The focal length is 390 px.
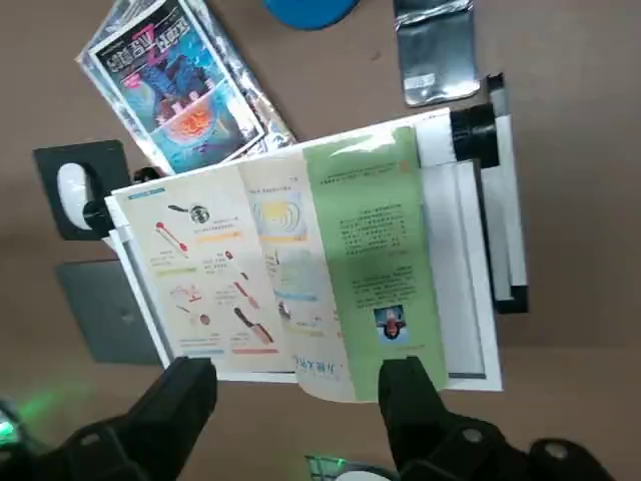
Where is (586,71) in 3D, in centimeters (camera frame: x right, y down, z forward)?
(24.6, -16.2, 35.9)

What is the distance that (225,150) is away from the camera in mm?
505

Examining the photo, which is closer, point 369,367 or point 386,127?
point 386,127

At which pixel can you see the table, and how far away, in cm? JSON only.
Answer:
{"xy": [571, 401], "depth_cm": 46.4}

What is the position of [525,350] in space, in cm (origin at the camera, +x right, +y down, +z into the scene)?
(24.3, 12.8, 46.4)

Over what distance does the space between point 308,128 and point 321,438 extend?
0.490 m

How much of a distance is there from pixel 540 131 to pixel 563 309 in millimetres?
199

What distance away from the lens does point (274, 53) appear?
0.460 m

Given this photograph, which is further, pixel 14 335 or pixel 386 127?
pixel 14 335

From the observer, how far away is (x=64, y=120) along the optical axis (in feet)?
2.013

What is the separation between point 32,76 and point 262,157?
19.62 inches

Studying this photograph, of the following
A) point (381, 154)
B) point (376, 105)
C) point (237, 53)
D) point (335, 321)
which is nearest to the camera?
point (381, 154)

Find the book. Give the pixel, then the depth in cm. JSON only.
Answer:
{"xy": [279, 266], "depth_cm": 36.5}

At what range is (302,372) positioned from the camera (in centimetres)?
39.3

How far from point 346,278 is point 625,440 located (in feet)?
1.347

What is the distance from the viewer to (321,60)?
44.4 centimetres

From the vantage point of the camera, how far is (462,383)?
14.54 inches

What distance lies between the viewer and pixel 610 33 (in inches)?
13.56

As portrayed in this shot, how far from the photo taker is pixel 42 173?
671 millimetres
